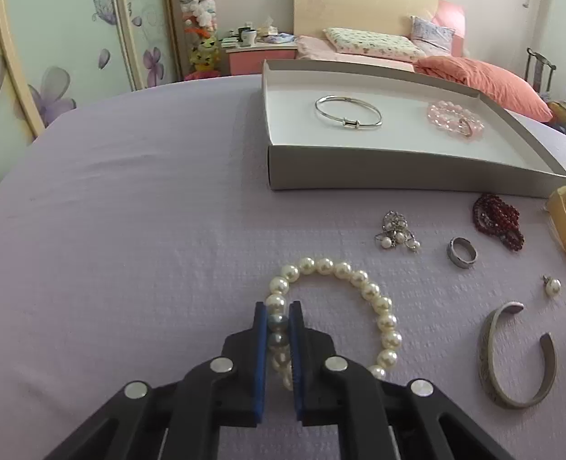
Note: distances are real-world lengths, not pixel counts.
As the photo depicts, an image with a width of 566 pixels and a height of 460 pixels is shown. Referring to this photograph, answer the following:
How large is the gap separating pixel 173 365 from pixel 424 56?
2.097 m

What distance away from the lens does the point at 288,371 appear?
106mm

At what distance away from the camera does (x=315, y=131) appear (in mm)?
234

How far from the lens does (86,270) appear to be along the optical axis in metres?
0.141

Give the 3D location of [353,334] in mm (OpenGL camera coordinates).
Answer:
(33, -49, -121)

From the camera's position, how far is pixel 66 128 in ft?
0.929

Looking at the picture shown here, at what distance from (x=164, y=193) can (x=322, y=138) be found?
0.135 m

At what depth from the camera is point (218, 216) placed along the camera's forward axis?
0.556ft

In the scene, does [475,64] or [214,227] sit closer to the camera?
[214,227]

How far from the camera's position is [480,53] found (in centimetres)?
175.2

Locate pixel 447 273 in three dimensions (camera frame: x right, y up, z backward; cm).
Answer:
(9.7, -2.5, -14.3)

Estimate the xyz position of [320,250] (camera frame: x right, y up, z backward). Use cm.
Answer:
(2.1, -1.1, -15.3)

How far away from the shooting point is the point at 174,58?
1.692 m

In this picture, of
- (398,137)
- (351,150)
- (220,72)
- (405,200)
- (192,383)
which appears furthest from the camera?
(220,72)

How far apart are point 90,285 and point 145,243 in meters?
0.044

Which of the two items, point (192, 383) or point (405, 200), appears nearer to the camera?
point (192, 383)

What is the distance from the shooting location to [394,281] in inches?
5.52

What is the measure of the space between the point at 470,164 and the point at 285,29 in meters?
2.106

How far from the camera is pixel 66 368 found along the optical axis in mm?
100

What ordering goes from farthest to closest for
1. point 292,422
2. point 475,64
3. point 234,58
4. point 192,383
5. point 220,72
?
point 220,72
point 234,58
point 475,64
point 292,422
point 192,383

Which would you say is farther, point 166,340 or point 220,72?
point 220,72

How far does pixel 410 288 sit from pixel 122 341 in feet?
0.502

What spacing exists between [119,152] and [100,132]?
7.4cm
